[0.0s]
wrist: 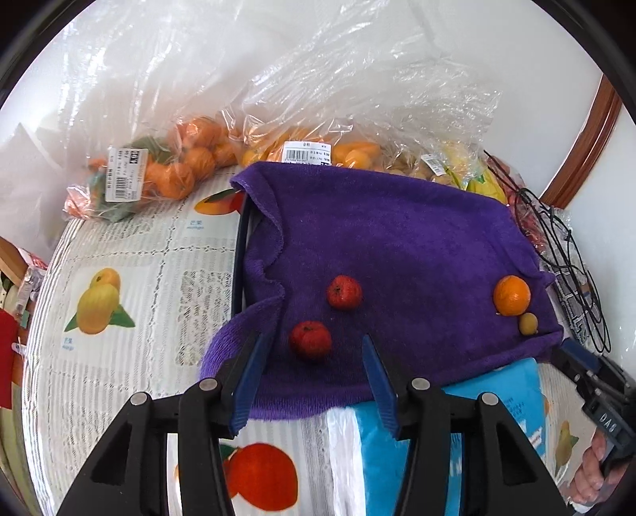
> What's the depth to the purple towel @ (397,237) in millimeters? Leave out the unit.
234
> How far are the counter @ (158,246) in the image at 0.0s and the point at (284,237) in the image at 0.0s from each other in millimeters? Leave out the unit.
118
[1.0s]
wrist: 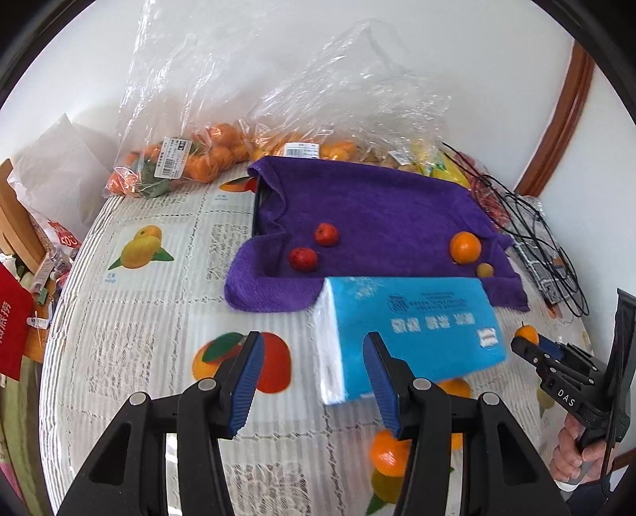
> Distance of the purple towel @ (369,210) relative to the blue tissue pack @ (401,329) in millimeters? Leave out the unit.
204
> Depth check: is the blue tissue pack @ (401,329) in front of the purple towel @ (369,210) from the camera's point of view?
yes
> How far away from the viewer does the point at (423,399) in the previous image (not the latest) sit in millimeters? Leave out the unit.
66
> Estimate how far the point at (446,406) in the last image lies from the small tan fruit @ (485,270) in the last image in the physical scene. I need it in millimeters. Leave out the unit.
273
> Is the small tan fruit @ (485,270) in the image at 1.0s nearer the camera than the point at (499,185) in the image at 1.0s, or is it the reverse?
small tan fruit @ (485,270) in the image at 1.0s
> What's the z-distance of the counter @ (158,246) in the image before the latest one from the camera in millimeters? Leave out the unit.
191
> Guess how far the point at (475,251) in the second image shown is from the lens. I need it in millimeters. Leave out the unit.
259
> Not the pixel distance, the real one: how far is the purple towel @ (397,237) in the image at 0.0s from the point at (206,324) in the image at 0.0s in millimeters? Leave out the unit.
190
